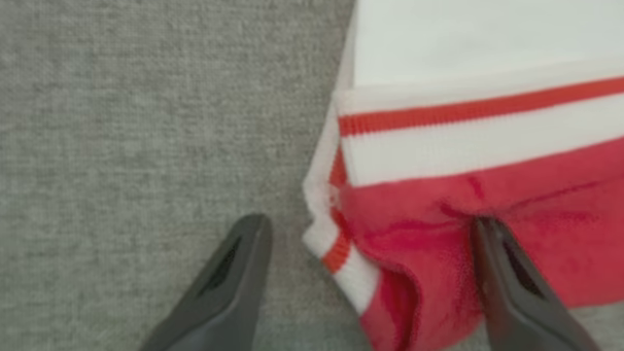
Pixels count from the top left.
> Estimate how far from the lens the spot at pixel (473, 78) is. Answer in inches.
About 4.0 inches.
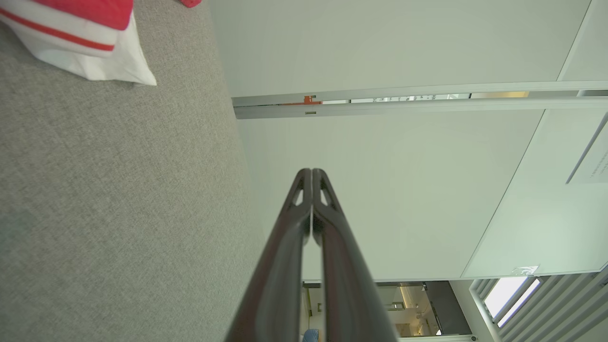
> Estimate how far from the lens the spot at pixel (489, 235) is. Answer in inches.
About 39.4 inches.
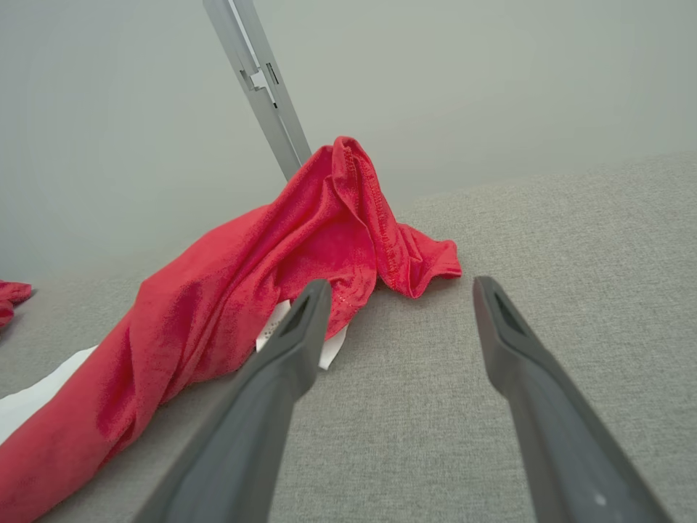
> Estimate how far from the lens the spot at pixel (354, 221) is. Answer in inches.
About 10.4 inches.
